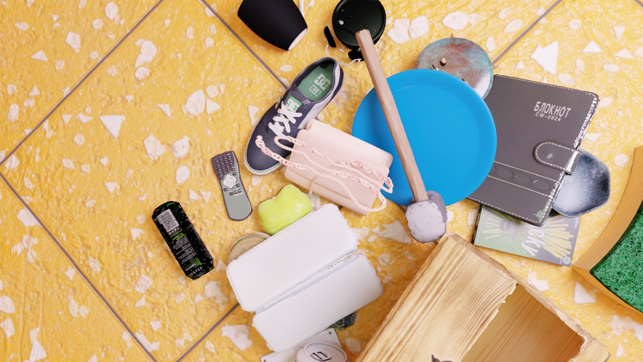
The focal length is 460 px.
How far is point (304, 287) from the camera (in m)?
0.678
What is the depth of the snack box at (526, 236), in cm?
73.3
